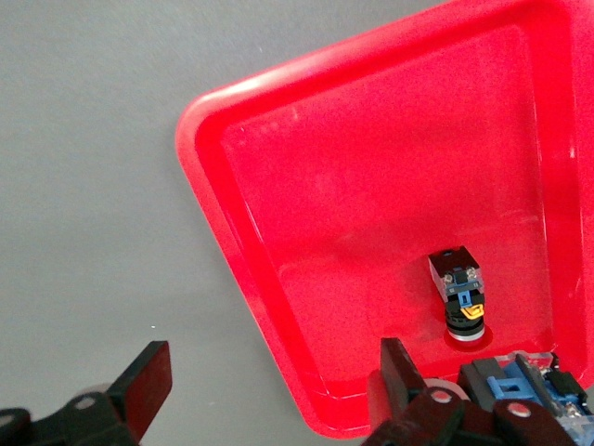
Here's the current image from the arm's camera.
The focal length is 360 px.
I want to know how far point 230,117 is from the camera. 247 millimeters
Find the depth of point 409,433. 84 millimeters
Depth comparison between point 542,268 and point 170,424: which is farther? point 170,424
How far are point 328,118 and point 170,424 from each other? 360 millimeters
